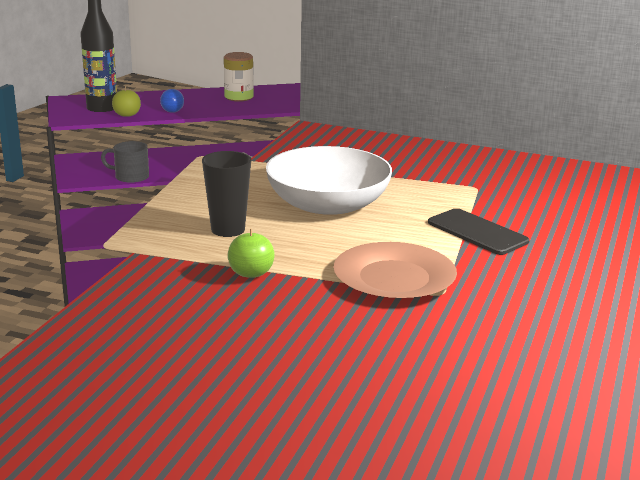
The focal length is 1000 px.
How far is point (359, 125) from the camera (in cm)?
195.6
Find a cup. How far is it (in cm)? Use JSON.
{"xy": [227, 191], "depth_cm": 142.9}
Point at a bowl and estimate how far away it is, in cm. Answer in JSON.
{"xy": [328, 176], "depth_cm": 164.5}
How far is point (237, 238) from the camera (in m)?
1.339
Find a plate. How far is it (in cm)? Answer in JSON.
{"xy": [395, 269], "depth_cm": 137.5}
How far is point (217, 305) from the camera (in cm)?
128.4
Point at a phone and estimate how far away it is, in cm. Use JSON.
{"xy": [479, 231], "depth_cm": 148.4}
